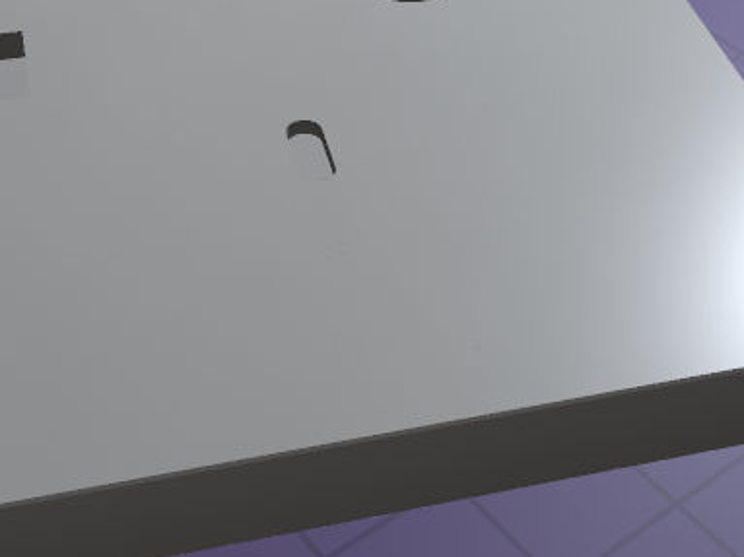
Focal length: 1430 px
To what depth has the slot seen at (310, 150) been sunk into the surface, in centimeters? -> 0.3 centimetres
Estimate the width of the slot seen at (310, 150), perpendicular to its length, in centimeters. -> 0.7 centimetres
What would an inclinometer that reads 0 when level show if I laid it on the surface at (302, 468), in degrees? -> 90°
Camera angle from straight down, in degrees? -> 45°
